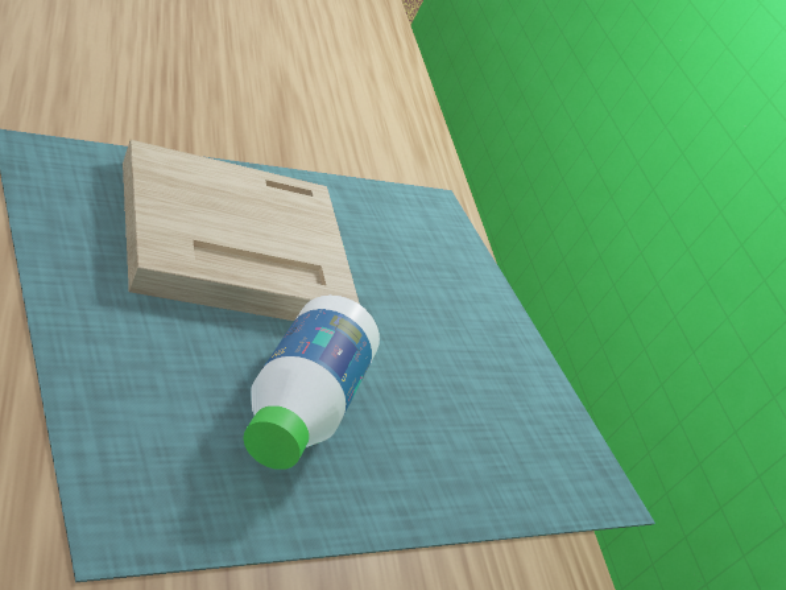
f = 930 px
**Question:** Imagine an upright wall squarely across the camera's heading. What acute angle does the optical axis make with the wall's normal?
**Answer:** 35 degrees

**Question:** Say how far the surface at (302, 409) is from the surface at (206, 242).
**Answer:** 14.4 cm

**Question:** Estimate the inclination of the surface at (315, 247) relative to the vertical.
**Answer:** 90 degrees

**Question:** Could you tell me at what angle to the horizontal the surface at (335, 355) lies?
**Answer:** 11 degrees

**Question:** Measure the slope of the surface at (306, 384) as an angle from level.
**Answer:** 29 degrees

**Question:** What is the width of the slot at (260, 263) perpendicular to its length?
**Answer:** 1.8 cm

